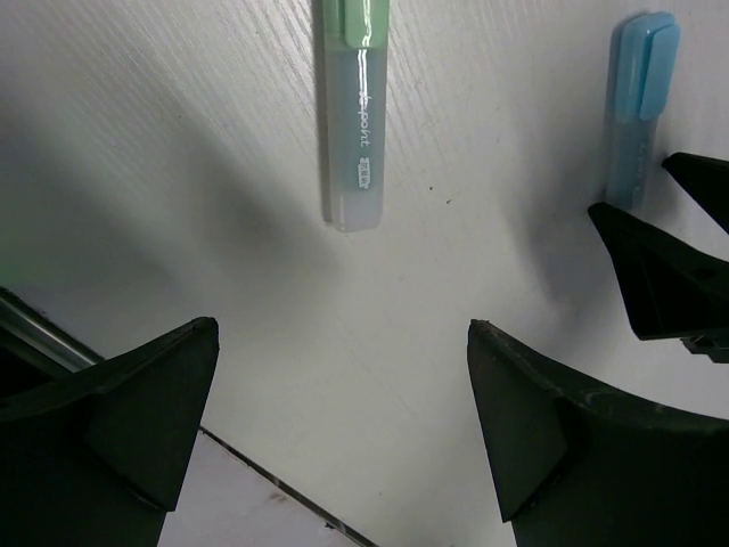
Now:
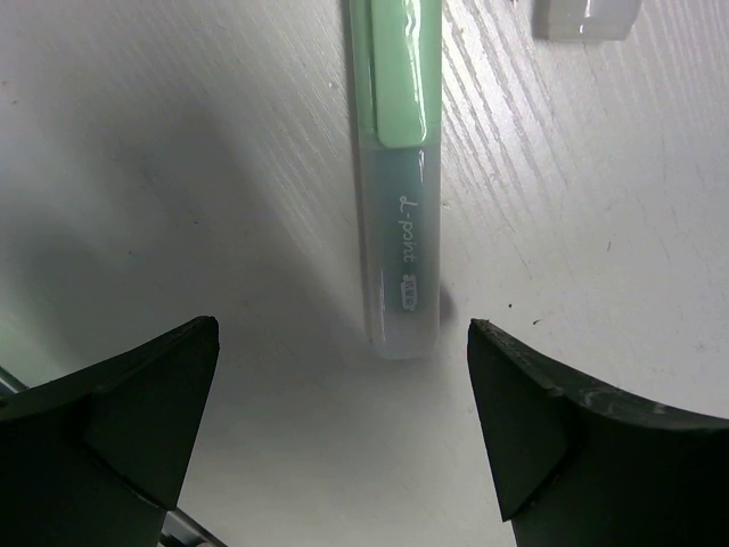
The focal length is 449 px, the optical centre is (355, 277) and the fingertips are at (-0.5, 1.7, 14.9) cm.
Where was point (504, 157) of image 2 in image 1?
[427, 65]
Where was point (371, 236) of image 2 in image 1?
[334, 126]
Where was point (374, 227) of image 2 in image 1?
[336, 117]
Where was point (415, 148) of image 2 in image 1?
[372, 50]
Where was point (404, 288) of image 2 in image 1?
[360, 169]
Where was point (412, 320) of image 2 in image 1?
[366, 198]
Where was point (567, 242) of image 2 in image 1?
[471, 134]
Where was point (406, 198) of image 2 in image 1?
[363, 93]
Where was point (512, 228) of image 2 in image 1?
[432, 123]
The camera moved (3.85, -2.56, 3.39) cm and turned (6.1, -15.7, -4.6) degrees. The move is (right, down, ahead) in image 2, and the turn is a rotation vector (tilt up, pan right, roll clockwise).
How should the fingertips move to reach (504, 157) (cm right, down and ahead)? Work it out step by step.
In image 1: (427, 65)
Lens distortion: small
Without the rotation = (427, 65) rotated by (-6.1, 15.7, 4.6) degrees = (572, 117)
Shift in x = 572 - 504 = 68 px
Pixels from centre = 572 - 355 = 217 px
Depth = (focal length × move right - pixels from centre × move ahead) / shift = (449 × 3.85 - 217 × 3.39) / 68 = (1728.65 - 735.63) / 68 = 993.02 / 68 = 14.6 cm
Right of the camera = (x - centre x) × depth / focal length = (504 - 355) × 14.6 / 449 = 4.8 cm
Down from the camera = (y - centre y) × depth / focal length = (157 - 277) × 14.6 / 449 = -3.9 cm
From the fingertips = (right, down, depth) - fingertips = (4.8, -3.9, 14.6) - (-0.5, 1.7, 14.9) = (5.3, -5.6, -0.3) cm
Between the fingers? no
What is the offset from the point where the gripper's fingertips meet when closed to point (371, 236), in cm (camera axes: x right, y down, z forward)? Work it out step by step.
In image 1: (334, 126)
Lens distortion: small
Without the rotation = (334, 126) rotated by (-6.1, 15.7, 4.6) degrees = (468, 178)
Shift in x = 468 - 371 = 97 px
Pixels from centre = 468 - 355 = 113 px
Depth = (focal length × move right - pixels from centre × move ahead) / shift = (449 × 3.85 - 113 × 3.39) / 97 = (1728.65 - 383.07) / 97 = 1345.58 / 97 = 13.9 cm
Right of the camera = (x - centre x) × depth / focal length = (371 - 355) × 13.9 / 449 = 0.5 cm
Down from the camera = (y - centre y) × depth / focal length = (236 - 277) × 13.9 / 449 = -1.3 cm
From the fingertips = (right, down, depth) - fingertips = (0.5, -1.3, 13.9) - (-0.5, 1.7, 14.9) = (1.0, -3.0, -1.0) cm
Between the fingers? no
